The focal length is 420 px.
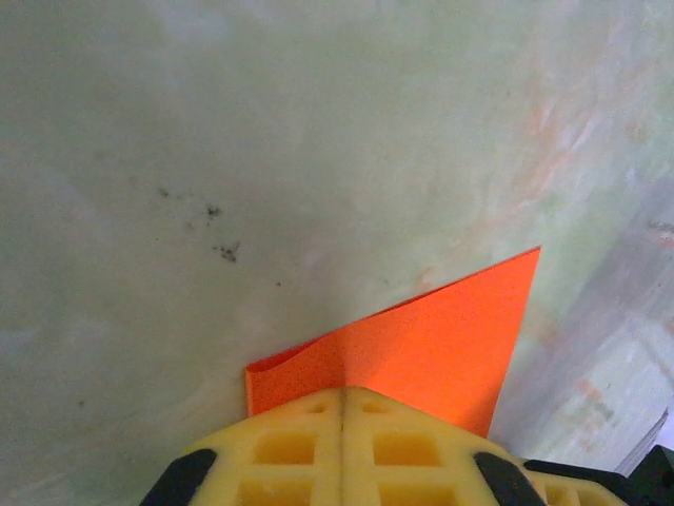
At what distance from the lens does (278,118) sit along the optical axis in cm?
5.9

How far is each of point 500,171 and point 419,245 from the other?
2.9 cm

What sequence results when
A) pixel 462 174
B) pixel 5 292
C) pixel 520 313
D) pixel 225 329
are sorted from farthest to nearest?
pixel 520 313 → pixel 462 174 → pixel 225 329 → pixel 5 292

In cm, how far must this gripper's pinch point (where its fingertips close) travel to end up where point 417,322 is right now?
2.3

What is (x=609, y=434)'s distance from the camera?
0.341 m

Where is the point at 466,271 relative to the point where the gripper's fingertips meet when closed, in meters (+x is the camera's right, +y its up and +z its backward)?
(0.032, 0.025, -0.011)

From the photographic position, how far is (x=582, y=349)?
0.198 m

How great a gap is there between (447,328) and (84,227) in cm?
8.8

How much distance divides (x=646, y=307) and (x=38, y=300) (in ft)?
0.971

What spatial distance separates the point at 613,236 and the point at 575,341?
52 mm

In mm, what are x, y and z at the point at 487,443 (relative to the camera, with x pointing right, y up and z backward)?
(24, -31, -67)

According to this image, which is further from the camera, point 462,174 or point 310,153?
point 462,174

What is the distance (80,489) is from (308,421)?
0.036m

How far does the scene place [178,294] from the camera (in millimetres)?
60

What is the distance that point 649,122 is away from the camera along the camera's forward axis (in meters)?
0.141

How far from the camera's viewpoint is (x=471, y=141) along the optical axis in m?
0.087

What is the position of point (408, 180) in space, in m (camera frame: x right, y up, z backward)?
(0.014, 0.014, -0.080)

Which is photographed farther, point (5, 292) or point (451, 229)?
point (451, 229)

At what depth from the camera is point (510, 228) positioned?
0.364 ft

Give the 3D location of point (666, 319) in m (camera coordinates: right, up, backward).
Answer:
(0.238, -0.049, -0.296)

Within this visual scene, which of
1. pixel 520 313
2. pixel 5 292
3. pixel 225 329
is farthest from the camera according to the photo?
pixel 520 313

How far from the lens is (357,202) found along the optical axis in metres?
0.074

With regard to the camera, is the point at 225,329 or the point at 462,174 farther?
the point at 462,174

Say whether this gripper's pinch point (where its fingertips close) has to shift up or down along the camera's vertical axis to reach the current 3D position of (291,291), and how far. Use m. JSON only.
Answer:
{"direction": "up", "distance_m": 0.023}

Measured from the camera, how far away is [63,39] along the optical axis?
0.042 m

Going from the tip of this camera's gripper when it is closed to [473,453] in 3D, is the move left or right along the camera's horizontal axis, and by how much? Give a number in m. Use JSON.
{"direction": "right", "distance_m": 0.020}

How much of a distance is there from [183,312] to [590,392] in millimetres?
260
